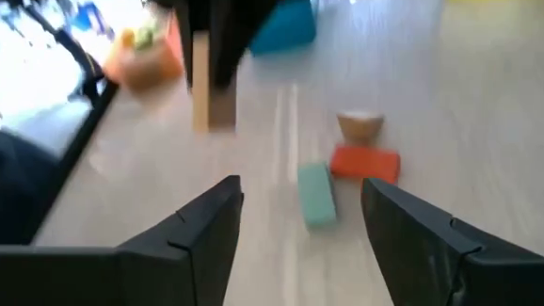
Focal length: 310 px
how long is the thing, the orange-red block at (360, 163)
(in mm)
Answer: ~62 mm
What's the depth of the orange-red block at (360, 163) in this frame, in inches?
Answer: ~11.2 in
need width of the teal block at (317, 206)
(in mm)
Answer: ~30 mm
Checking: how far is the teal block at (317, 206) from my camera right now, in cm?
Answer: ~27.5 cm
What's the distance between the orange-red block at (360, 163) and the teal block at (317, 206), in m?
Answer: ~0.057 m
